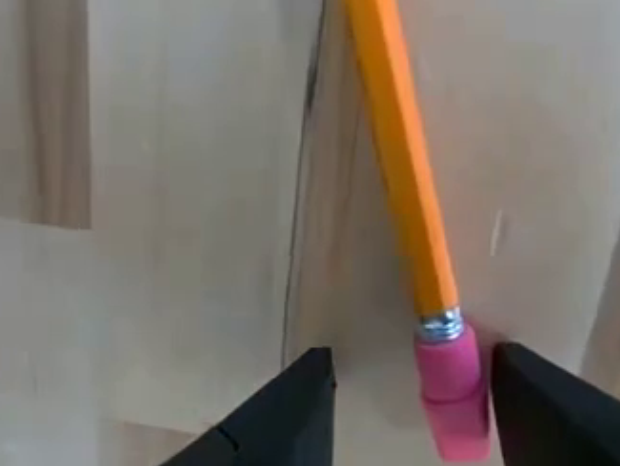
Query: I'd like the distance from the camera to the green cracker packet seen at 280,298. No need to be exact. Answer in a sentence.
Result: I don't see any green cracker packet in this image.
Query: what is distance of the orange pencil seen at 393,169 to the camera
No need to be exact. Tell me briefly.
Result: Approximately 9 cm.
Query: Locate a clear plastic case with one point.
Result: I don't see any clear plastic case in this image.
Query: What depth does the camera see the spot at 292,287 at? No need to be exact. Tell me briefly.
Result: About 10 cm.
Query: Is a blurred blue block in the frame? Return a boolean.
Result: False
